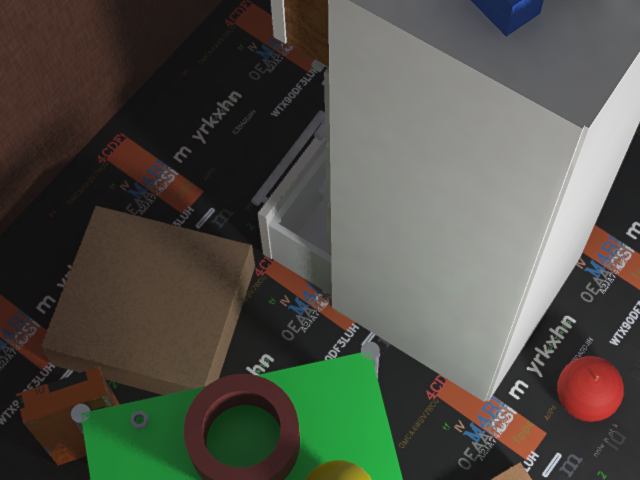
Can you see whether the spot at pixel (409,223) or the spot at pixel (260,113) is farther from the camera? The spot at pixel (260,113).
What's the z-distance of the box seen at (149,303) from the camera? No need to be exact. Write numbers in words. One hundred fifty-one centimetres.
Less than 100 centimetres from the camera: is that where the spot at pixel (66,136) is? No.
Tell me how far it is between the box seen at (149,303) and the spot at pixel (405,146). No need to be exact. Write numbers in words. Fifty-two centimetres.
What is the distance between the camera and the spot at pixel (405,146)? No need to be exact. Write numbers in words. One hundred ten centimetres.
How far off is the spot at pixel (331,228) from whoever took this picture? No need to be exact. Write numbers in words. One hundred thirty-six centimetres.
Say which is more distant from the camera: the spot at pixel (161,274) or the spot at pixel (509,59). The spot at pixel (161,274).
